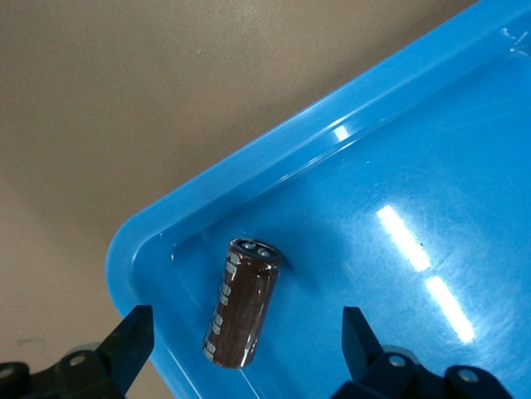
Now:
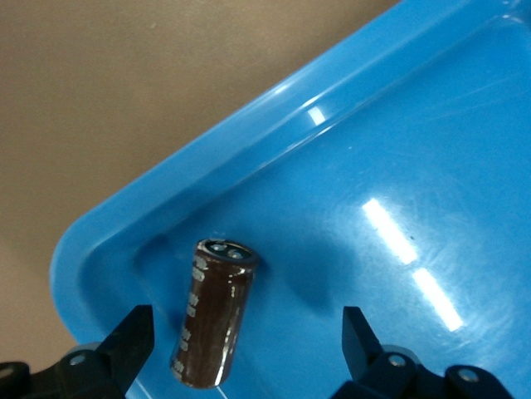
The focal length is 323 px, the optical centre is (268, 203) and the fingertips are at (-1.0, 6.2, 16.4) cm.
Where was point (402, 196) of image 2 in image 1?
[414, 207]
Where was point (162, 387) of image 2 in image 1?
[195, 365]
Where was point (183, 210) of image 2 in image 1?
[219, 213]
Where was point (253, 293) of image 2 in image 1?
[278, 287]
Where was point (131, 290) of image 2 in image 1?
[172, 280]
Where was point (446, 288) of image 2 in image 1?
[452, 291]
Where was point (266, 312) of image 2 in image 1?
[288, 304]
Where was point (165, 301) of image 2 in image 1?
[199, 290]
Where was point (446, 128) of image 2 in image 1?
[456, 146]
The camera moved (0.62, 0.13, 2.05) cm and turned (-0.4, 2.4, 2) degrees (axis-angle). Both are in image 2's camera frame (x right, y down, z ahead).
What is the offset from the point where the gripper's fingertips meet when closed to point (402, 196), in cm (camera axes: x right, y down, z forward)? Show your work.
Same point in image 1: (414, 207)
Lens distortion: small
Corrected for the turn = (414, 207) rotated by (0.4, -2.4, -2) degrees = (398, 200)
Shift in x = 398 - 402 = -4 px, too small to triangulate
Depth by eye ≈ 15.2 cm
Right of the camera = (x - centre x) × depth / focal length = (402 - 268) × 15.2 / 323 = 6.3 cm
Down from the camera = (y - centre y) × depth / focal length = (196 - 203) × 15.2 / 323 = -0.3 cm
From the fingertips = (right, down, depth) - fingertips = (6.3, -0.3, 15.2) - (-1.0, 6.2, 16.4) = (7.3, -6.5, -1.2) cm
Between the fingers? no
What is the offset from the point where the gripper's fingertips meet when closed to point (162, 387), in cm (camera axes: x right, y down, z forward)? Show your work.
Same point in image 1: (195, 365)
Lens distortion: small
Corrected for the turn = (195, 365) rotated by (0.4, -2.4, -2) degrees = (187, 366)
Shift in x = 187 - 162 = 25 px
Pixels from centre = 187 - 268 = -81 px
Depth = (focal length × move right - pixels from centre × move ahead) / shift = (323 × 0.62 - (-81) × 2.05) / 25 = (200.26 - (-166.05)) / 25 = 366.31 / 25 = 14.7 cm
Right of the camera = (x - centre x) × depth / focal length = (162 - 268) × 14.7 / 323 = -4.8 cm
Down from the camera = (y - centre y) × depth / focal length = (387 - 203) × 14.7 / 323 = 8.4 cm
From the fingertips = (right, down, depth) - fingertips = (-4.8, 8.4, 14.7) - (-1.0, 6.2, 16.4) = (-3.8, 2.2, -1.7) cm
Between the fingers? no
